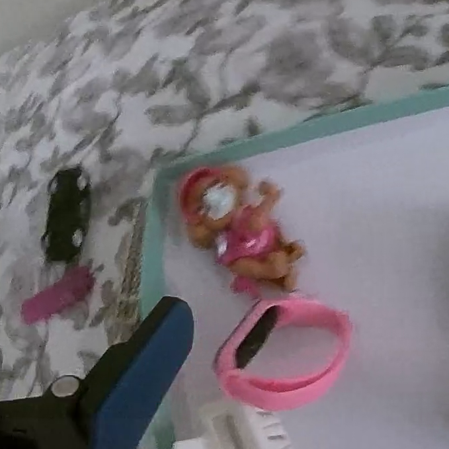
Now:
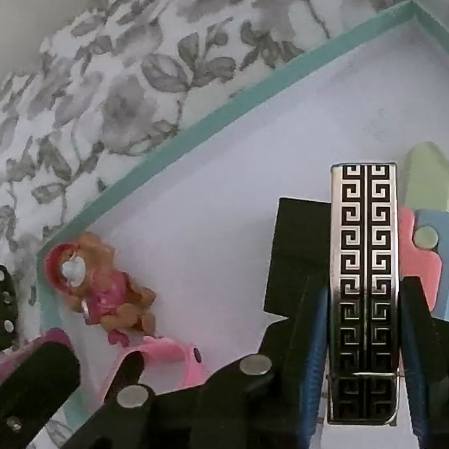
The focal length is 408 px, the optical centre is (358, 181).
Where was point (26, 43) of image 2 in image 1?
out of view
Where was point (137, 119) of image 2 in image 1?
[309, 74]
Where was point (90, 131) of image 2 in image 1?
[246, 69]
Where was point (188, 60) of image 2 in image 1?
[379, 38]
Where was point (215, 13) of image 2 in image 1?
[406, 4]
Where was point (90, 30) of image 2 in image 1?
out of view
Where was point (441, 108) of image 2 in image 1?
out of view
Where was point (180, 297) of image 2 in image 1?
[337, 261]
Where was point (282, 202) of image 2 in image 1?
out of view
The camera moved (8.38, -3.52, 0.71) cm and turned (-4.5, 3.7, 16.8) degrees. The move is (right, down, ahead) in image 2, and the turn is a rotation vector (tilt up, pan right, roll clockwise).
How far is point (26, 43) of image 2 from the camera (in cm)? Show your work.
In image 1: out of view, so can't triangulate
Estimated depth ≈ 37.5 cm
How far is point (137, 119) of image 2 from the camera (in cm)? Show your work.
In image 1: (309, 74)
Lens distortion: too large to triangulate
Estimated depth ≈ 26.0 cm
